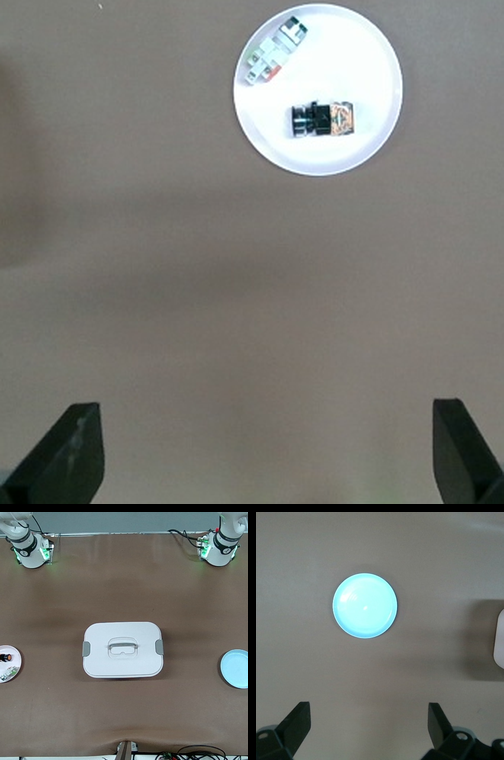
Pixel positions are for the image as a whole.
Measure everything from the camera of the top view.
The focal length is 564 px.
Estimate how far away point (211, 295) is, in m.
0.68
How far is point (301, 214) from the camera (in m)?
0.66
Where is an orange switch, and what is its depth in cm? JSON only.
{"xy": [321, 118], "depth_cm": 63.0}
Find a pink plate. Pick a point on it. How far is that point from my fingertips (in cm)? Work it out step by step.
Where the fingertips would meet: at (267, 411), depth ≈ 16.4 cm
Pink plate: at (360, 67), depth ≈ 62.1 cm
Ahead = object depth − fingertip depth = 62.1 − 16.4 = 45.7 cm
Right of the fingertips ≈ 7.4 cm
Down from the fingertips ≈ -21.4 cm
Total distance = √(ahead² + right² + down²) = √(45.7² + 7.4² + (-21.4)²) = 51.0 cm
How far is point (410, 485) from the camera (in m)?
0.72
